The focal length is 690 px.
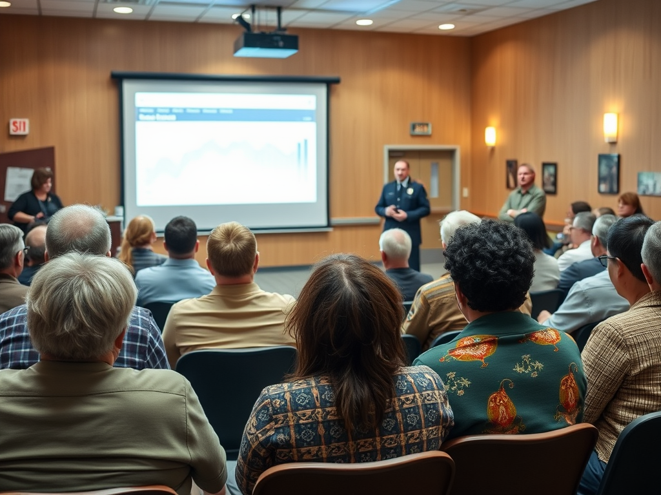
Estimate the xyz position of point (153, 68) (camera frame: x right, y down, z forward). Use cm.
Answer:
(-229, -231, 896)

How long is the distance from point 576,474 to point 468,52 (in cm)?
952

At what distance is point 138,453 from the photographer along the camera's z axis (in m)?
1.46

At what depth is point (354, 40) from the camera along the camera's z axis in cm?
982

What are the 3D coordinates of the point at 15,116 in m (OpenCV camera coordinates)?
(-3.86, -1.61, 8.48)

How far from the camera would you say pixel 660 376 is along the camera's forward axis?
196 centimetres

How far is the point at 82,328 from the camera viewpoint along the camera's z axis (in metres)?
1.50

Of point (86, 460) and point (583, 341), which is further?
point (583, 341)

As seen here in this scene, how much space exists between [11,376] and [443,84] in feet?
31.3

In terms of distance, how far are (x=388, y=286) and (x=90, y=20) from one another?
26.9 ft

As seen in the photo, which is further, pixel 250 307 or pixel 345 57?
pixel 345 57

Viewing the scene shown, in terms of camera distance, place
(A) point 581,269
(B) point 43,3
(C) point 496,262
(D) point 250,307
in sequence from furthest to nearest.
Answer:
(B) point 43,3 → (A) point 581,269 → (D) point 250,307 → (C) point 496,262

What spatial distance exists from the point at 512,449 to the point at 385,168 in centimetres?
871

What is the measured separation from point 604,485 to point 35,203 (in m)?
6.84

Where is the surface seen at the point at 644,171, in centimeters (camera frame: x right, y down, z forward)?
(342, -83, 755)

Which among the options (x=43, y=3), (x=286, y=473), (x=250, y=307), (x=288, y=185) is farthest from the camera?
(x=288, y=185)

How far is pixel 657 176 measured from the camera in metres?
7.35

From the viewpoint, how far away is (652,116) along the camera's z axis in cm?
741

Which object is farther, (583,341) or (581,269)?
(581,269)

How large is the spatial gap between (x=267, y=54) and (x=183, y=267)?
4580 mm

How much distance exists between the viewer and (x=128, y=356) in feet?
7.09

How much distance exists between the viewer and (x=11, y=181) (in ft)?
27.6

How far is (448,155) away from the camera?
1061 centimetres
